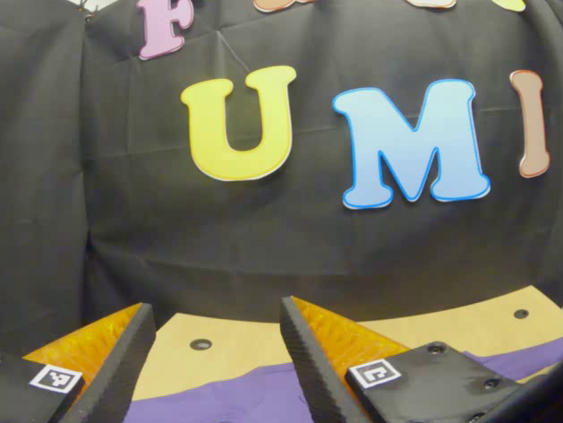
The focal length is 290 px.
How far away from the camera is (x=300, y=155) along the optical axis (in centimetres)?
73.1

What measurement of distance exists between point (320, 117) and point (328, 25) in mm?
328

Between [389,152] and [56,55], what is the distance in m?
1.39

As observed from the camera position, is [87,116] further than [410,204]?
Yes

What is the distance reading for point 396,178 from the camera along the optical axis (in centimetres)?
66.7

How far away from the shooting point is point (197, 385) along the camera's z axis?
0.49m

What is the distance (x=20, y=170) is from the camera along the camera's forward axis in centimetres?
68.2

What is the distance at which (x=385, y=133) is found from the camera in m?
0.66

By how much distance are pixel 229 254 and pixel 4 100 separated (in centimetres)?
101.3

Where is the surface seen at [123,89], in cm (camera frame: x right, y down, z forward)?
(-59.3, -53.2, 88.5)

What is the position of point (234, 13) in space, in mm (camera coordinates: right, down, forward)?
(-115, -739, 733)

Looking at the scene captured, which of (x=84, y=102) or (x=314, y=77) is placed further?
(x=84, y=102)

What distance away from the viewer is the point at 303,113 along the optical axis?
2.349 feet

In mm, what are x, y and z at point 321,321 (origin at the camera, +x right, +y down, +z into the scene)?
(23, 63, 136)

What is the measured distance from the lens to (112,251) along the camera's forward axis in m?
0.95

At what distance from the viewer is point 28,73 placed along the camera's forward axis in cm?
65.8

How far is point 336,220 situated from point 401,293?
0.30 meters

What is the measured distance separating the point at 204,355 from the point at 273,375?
0.610 ft

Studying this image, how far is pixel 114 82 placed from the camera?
894 mm

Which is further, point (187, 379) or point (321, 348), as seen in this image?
point (187, 379)

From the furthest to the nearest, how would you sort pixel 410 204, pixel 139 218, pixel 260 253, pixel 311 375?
pixel 139 218, pixel 260 253, pixel 410 204, pixel 311 375

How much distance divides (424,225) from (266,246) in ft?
1.39

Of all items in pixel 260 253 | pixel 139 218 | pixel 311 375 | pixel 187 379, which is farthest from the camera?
pixel 139 218
